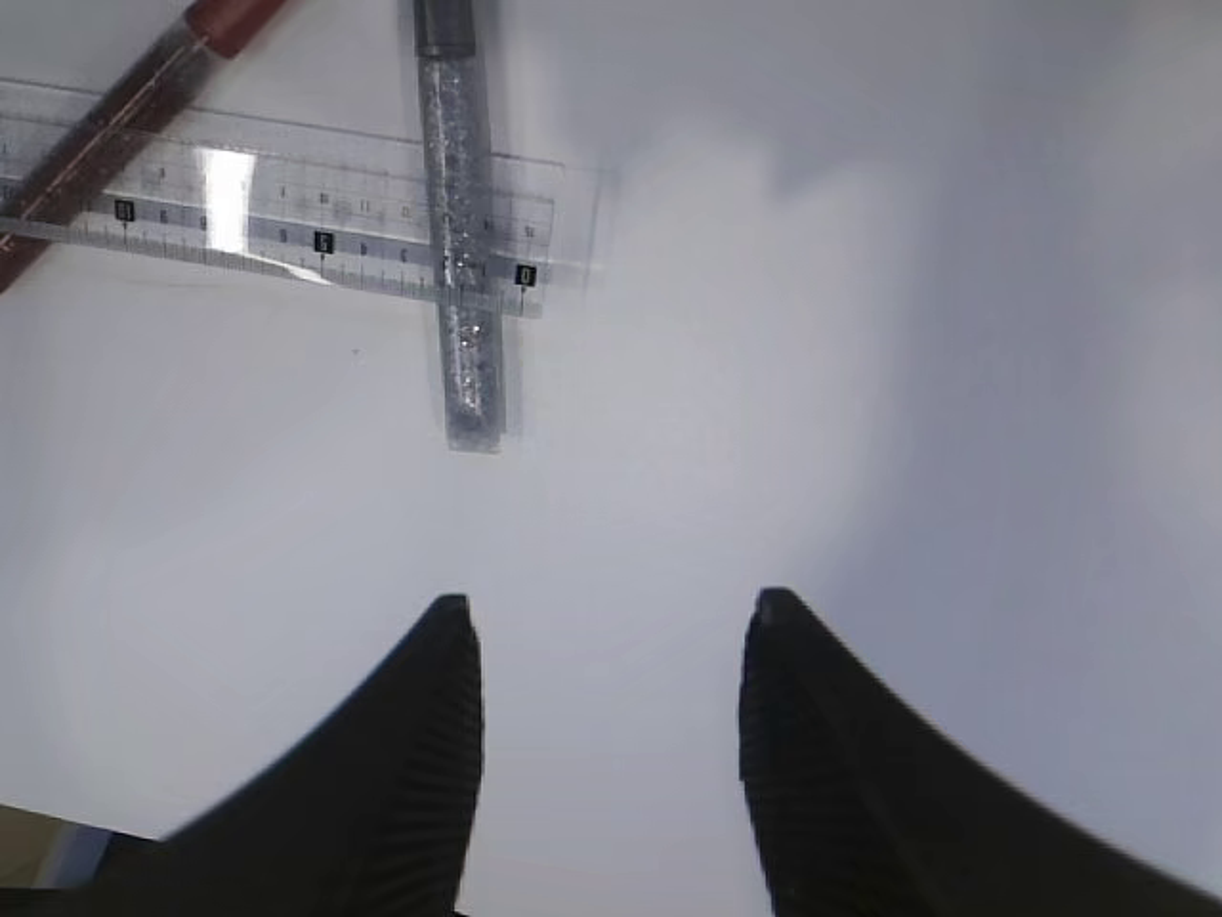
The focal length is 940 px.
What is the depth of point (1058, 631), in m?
0.257
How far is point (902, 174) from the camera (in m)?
0.222
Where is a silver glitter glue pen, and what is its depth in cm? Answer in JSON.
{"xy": [451, 77], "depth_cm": 21.5}
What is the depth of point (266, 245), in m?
0.229
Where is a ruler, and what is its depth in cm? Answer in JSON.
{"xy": [231, 191], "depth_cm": 22.8}
